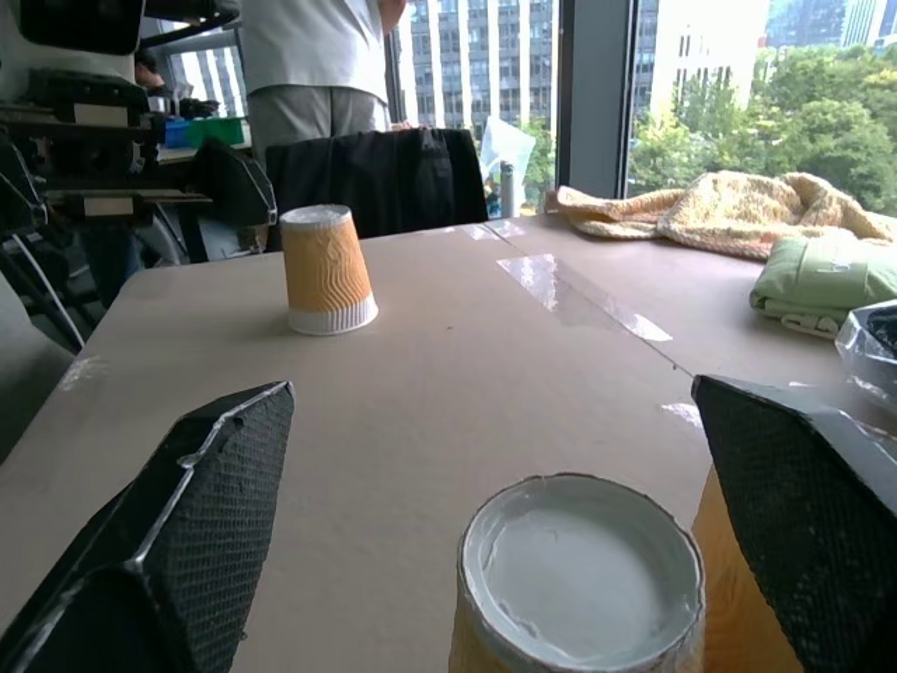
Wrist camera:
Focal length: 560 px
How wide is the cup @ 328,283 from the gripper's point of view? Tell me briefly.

The cup @ 328,283: about 5.8 cm.

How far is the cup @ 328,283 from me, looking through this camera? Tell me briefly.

40.7 cm or so.

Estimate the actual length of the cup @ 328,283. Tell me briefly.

About 9.6 cm.

